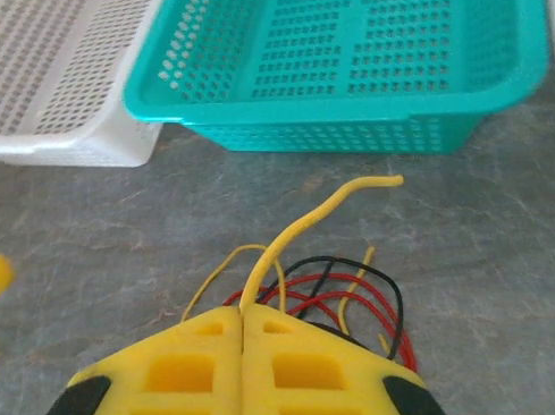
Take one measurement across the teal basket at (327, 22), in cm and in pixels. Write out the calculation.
Real span ~ 26.3 cm
Opposite edges: (153, 22), (545, 22)
Apparent span = 545 - 153 = 392 px
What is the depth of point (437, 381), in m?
0.253
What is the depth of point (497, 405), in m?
0.238
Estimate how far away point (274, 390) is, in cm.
6.1
